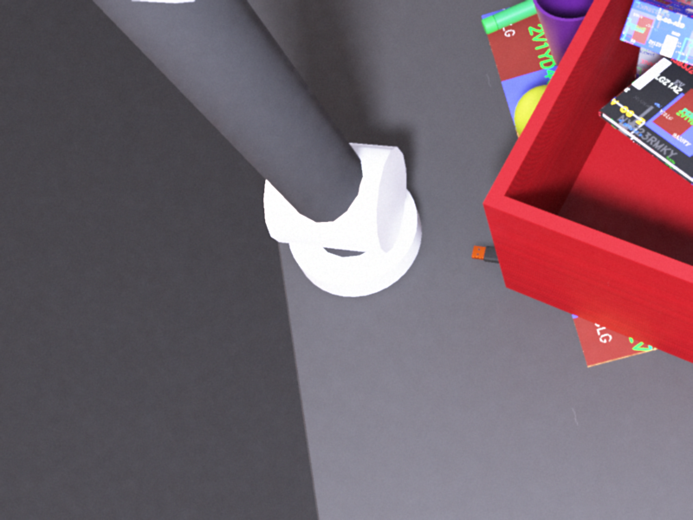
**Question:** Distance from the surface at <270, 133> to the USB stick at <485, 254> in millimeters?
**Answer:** 337

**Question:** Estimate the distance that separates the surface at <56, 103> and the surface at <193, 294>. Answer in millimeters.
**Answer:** 511

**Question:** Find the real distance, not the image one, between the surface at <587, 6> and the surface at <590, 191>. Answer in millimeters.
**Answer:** 195

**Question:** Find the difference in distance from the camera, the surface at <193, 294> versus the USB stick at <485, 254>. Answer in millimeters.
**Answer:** 833

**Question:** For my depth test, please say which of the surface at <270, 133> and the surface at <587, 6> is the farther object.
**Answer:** surface at <587, 6>

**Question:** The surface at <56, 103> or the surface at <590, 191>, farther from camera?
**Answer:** surface at <56, 103>

